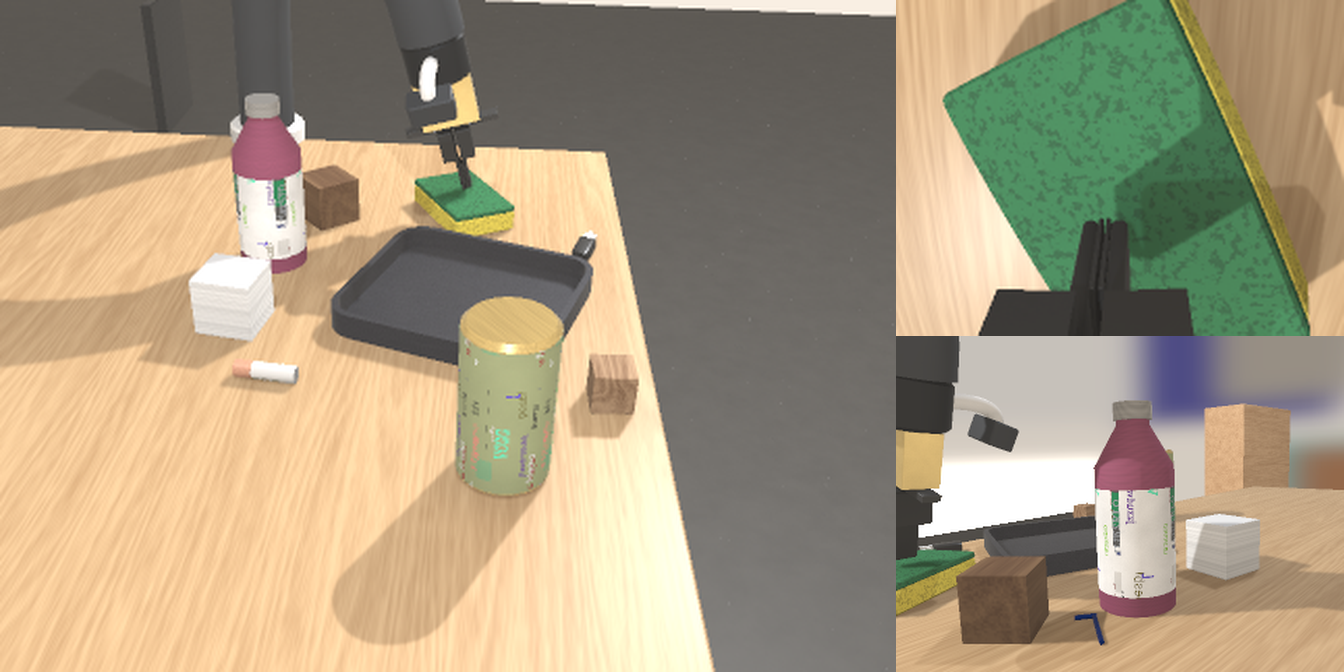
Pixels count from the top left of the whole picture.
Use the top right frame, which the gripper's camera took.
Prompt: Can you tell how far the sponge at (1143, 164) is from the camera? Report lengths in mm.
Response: about 119 millimetres

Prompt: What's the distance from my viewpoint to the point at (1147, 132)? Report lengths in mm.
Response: about 115 millimetres

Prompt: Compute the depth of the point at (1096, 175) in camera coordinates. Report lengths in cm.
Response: about 12.4 centimetres

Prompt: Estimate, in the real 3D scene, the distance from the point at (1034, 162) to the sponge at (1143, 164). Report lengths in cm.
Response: about 2.9 centimetres

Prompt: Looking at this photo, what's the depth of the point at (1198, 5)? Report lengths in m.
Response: about 0.124 metres

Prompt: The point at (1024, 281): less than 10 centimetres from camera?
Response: no

